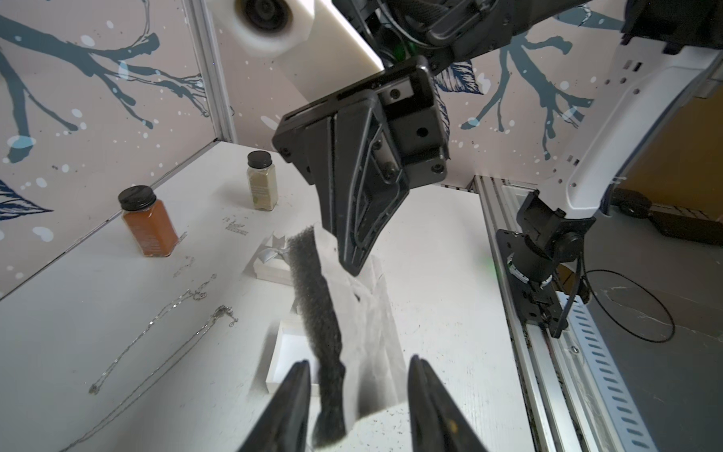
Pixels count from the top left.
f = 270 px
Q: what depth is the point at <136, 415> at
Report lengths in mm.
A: 292 millimetres.
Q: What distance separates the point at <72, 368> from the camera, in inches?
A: 12.5 inches.
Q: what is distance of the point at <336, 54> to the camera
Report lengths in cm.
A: 13.6 centimetres.
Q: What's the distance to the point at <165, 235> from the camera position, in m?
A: 0.428 metres.
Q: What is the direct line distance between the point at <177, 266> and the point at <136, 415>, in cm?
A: 19.7 centimetres.
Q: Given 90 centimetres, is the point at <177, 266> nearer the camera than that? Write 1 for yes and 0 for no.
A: 1
